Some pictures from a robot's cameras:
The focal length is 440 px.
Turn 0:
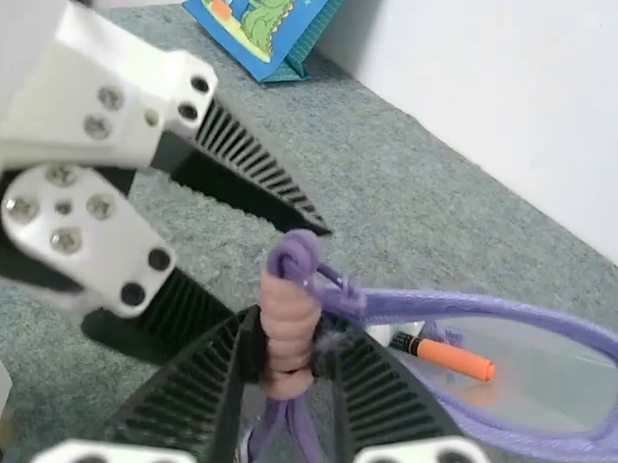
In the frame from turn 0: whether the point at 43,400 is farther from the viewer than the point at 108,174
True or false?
true
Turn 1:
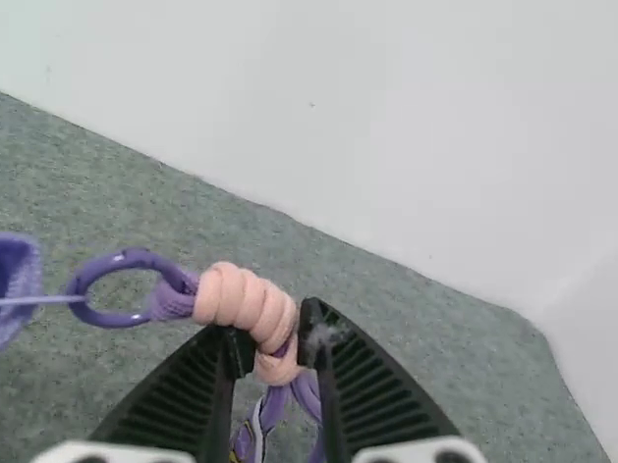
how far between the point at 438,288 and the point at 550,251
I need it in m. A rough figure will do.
0.18
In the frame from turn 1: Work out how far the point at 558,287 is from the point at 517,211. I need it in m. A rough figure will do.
0.14
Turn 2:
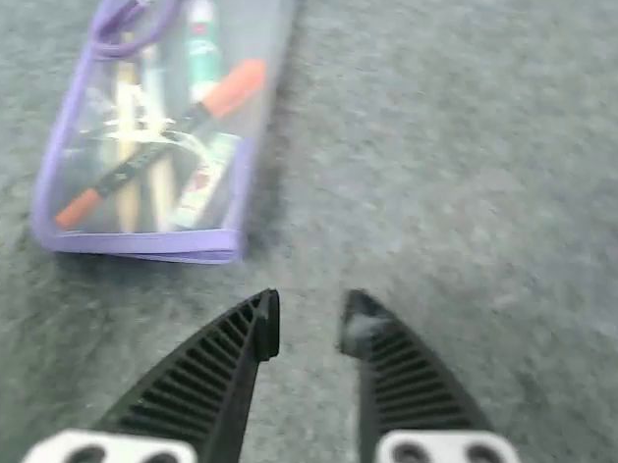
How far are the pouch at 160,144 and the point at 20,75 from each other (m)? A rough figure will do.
0.13
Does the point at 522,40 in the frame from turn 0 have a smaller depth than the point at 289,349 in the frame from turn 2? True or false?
false
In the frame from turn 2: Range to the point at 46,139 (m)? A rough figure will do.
0.29
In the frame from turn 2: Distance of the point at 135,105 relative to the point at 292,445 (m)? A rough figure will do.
0.23
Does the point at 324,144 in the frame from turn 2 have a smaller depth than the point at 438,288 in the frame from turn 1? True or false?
true
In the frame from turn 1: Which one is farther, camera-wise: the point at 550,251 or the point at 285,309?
point at 550,251
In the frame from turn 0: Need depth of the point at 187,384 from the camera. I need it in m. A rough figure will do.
0.09
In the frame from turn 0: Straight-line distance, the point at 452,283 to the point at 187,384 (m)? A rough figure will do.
0.33
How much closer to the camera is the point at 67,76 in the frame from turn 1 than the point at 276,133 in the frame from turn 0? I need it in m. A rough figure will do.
0.07
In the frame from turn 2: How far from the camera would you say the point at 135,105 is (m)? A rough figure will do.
0.29
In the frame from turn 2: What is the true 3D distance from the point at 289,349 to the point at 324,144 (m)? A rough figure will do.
0.12
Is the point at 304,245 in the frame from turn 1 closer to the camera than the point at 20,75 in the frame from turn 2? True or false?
false
